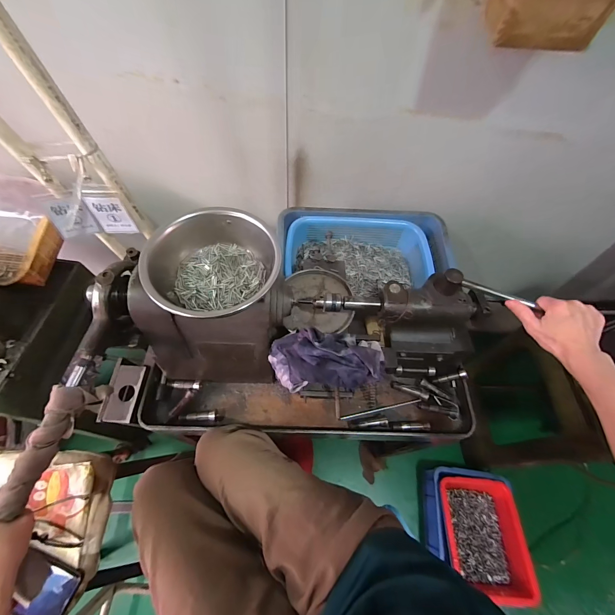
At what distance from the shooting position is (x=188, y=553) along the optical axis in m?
0.40

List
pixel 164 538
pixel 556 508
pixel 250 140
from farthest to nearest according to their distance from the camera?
pixel 556 508 > pixel 250 140 > pixel 164 538

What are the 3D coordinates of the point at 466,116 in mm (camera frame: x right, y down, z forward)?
(345, -415, 651)

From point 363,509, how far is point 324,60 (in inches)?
30.98

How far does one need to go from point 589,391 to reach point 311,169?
0.70m

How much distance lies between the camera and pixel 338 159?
29.21 inches

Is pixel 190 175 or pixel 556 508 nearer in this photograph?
pixel 190 175

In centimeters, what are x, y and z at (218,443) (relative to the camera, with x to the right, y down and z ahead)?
(-14.7, 22.4, 49.3)

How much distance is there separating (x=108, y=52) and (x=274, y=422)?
826 millimetres

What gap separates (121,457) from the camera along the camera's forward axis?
45.43 inches

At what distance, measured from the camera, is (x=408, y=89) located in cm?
60.6

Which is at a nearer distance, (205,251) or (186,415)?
(205,251)

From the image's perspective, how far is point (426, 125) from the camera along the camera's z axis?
0.66 metres

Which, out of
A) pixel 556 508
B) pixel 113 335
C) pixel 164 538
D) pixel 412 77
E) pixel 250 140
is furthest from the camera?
pixel 556 508

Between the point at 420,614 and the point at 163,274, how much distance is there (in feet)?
1.69

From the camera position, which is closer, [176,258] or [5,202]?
[176,258]

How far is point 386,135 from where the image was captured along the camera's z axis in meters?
0.68

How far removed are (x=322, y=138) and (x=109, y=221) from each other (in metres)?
0.49

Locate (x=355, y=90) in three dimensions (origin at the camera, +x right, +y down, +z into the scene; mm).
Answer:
(100, -451, 623)

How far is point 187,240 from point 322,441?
1019 mm

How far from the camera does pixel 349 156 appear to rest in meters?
0.73

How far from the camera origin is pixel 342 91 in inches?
24.70

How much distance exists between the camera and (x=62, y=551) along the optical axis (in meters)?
0.50
